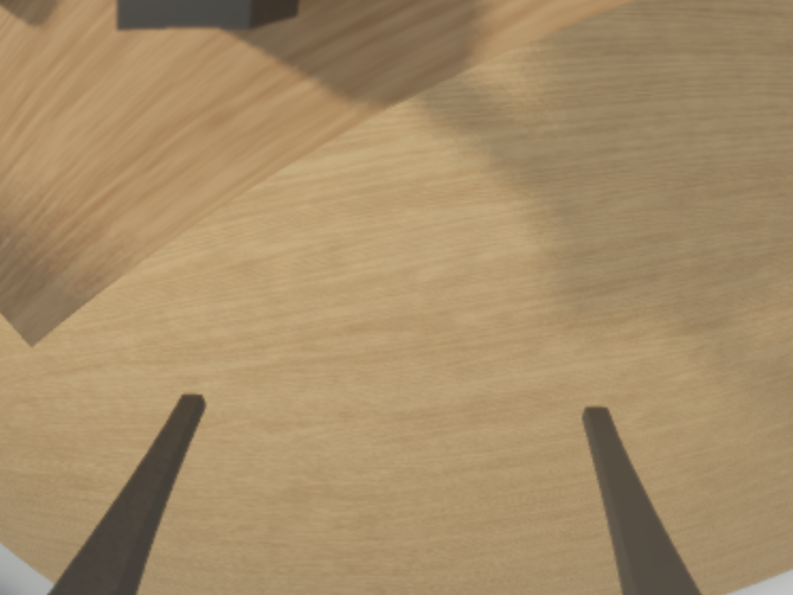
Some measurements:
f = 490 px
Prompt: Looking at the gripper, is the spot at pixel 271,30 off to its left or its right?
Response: Left

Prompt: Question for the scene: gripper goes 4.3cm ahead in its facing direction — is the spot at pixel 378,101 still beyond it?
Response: No

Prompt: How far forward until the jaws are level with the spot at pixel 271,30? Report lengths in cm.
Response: Roughly 1.7cm

